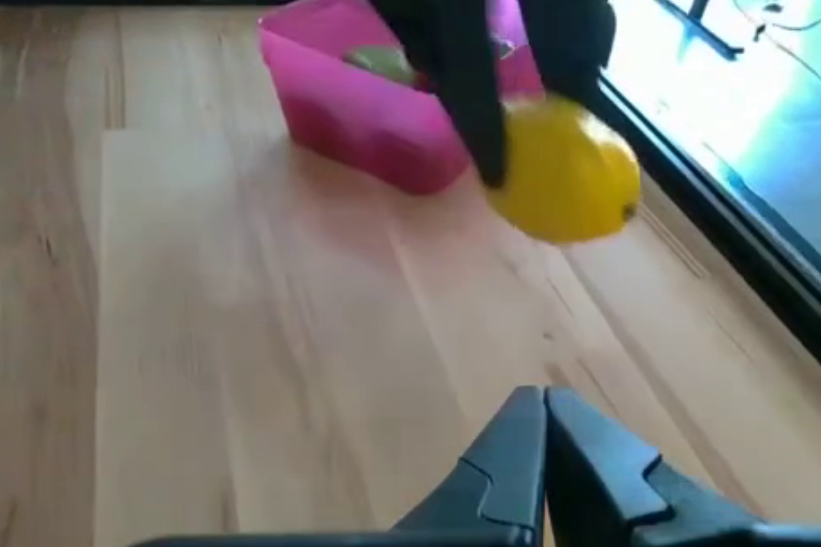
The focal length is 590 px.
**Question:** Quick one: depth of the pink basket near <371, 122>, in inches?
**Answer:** Roughly 12.3 in.

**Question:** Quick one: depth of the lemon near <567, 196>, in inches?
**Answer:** Roughly 8.2 in.

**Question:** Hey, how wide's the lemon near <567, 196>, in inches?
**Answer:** Looks like 1.9 in.

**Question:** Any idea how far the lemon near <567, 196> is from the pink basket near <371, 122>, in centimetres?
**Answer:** Straight line: 15.3 cm.

